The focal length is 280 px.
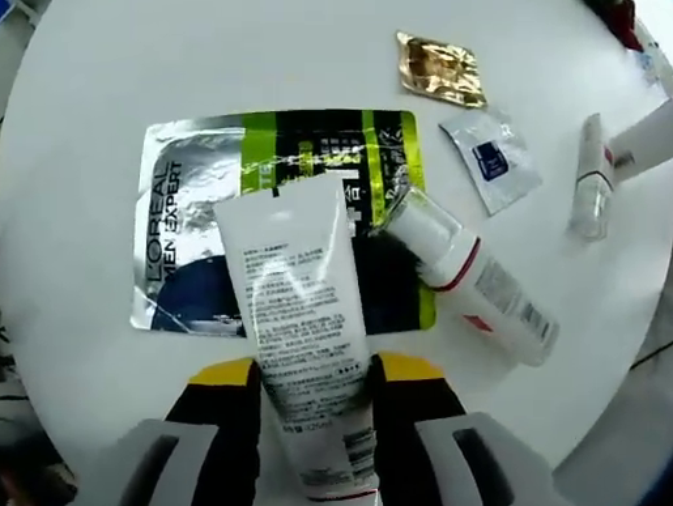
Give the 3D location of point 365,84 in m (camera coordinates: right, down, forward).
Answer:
(0.020, -0.102, 0.146)

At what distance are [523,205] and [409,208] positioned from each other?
0.098 meters

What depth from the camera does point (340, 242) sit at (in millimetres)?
102

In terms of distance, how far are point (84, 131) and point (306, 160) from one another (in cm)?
17.9

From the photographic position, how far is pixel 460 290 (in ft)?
0.359

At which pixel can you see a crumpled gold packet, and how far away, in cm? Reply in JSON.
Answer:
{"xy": [441, 68], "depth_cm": 15.1}

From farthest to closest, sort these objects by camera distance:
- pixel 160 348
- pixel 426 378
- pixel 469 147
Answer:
1. pixel 469 147
2. pixel 160 348
3. pixel 426 378

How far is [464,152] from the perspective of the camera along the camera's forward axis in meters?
0.146

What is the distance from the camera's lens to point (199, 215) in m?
0.127

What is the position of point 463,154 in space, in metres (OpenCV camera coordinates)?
(0.077, -0.056, 0.146)

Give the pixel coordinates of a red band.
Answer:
(459, 268)

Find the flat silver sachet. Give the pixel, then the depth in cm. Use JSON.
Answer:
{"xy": [493, 161], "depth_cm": 14.7}

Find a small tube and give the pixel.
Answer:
[592,178]

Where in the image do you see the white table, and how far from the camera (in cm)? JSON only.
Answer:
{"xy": [213, 34], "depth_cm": 14.3}

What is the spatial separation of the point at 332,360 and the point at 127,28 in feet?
1.067

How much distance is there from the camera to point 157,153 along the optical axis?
0.128 m

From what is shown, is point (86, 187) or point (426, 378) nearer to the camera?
point (426, 378)

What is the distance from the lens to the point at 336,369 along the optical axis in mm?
103

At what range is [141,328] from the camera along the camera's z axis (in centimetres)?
12.1

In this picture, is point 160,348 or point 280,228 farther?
point 160,348

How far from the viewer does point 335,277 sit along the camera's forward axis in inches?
4.03

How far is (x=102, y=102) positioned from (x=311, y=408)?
0.811ft
